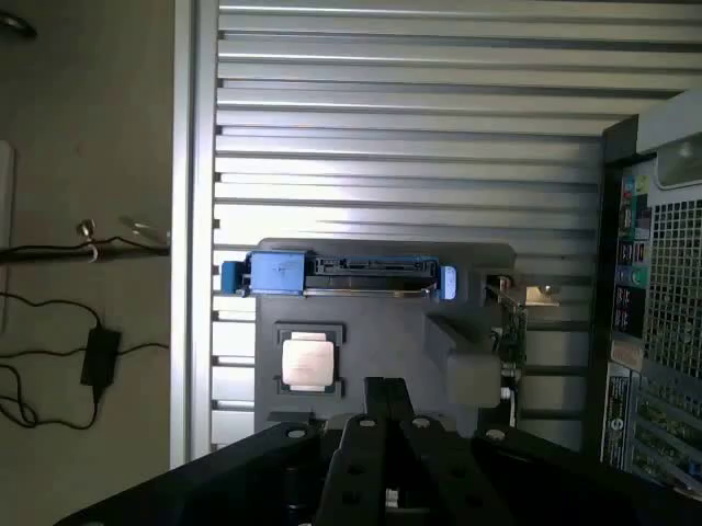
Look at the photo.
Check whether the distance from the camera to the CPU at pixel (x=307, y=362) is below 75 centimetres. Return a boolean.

True

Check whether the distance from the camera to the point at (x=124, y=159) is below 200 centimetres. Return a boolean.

True

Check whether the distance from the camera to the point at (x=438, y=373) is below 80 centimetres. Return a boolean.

True

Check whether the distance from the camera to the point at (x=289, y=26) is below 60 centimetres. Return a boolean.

True

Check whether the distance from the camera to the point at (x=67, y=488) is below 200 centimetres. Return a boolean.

True

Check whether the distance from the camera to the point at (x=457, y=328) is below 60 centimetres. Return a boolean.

True

